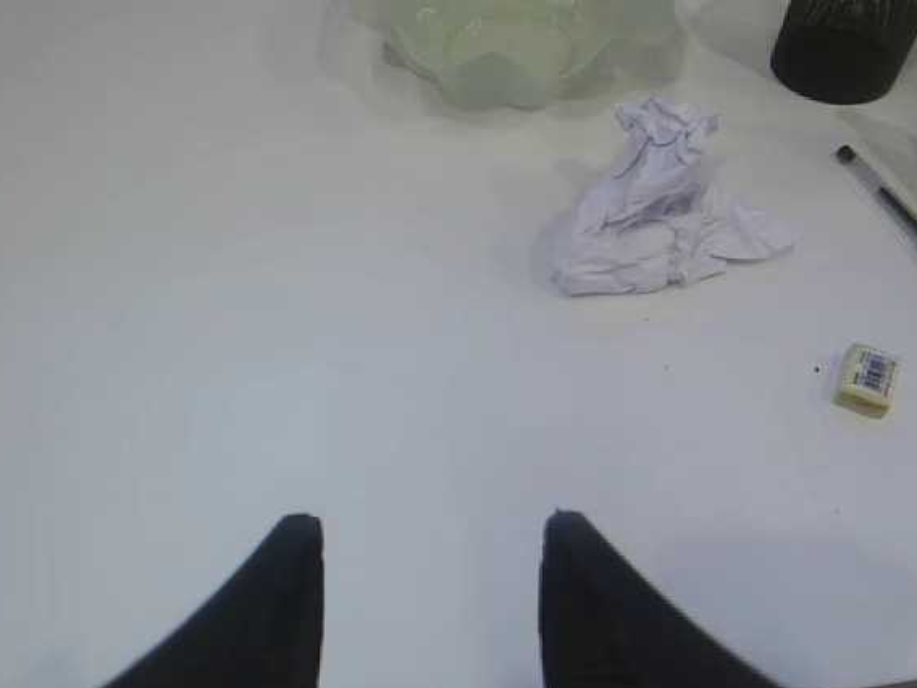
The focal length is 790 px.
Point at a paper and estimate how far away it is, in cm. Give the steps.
Position in the image: (654, 226)
Edge pixels: (624, 105), (681, 284)
Size in the image = sqrt((681 - 624)**2 + (284 - 105)**2) = 188 px
Physical size ~ 10.2 cm
Distance = focal length * physical size / size in the image = 790 * 10.2 / 188 = 42.9 cm
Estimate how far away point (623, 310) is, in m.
0.428
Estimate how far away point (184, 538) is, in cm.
36.2
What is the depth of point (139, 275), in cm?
46.0
